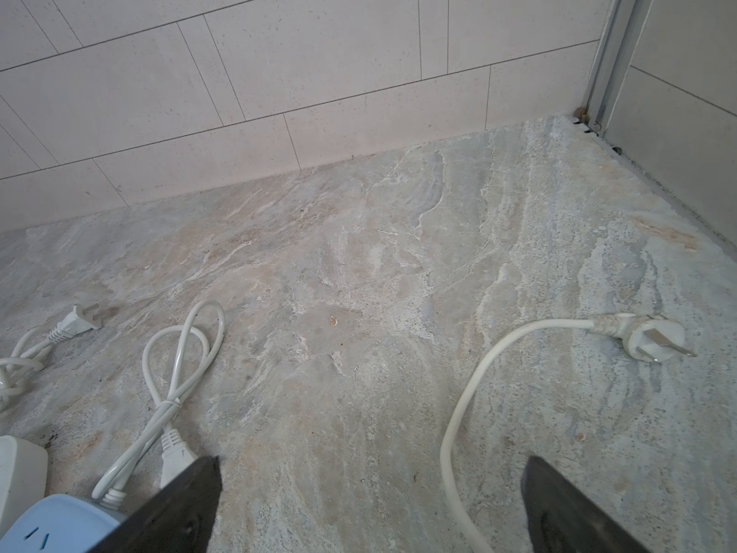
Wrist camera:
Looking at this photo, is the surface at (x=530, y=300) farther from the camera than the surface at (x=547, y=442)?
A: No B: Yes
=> B
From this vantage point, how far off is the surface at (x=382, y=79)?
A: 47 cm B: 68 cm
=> A
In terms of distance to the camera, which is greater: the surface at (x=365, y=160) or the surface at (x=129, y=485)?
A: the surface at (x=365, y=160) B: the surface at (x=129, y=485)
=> A
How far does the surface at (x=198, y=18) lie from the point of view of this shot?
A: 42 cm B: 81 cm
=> A
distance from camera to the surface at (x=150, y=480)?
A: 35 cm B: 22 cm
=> B
